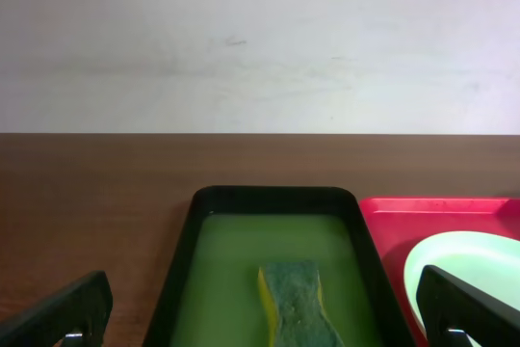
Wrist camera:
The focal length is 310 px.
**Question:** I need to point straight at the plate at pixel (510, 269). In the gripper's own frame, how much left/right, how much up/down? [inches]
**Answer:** The in-plane displacement from the gripper axis to the plate at pixel (510, 269) amounts to 10 in to the right and 6 in down.

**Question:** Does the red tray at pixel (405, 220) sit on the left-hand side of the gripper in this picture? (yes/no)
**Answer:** no

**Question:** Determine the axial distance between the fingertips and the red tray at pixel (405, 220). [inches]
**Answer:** That'd be 10 in.

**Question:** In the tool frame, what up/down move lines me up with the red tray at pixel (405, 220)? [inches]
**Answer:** The gripper should go 6 in down.

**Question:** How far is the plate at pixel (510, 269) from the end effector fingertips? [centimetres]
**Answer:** 34 cm from the fingertips.

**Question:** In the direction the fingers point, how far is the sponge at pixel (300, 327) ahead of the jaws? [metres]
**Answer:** 0.09 m ahead.

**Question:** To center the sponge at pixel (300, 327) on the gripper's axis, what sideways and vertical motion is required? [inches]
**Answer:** Move 1 in to the right and 5 in down.

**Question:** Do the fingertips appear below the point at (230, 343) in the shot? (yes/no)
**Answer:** No.

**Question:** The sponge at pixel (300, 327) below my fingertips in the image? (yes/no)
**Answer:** Yes.

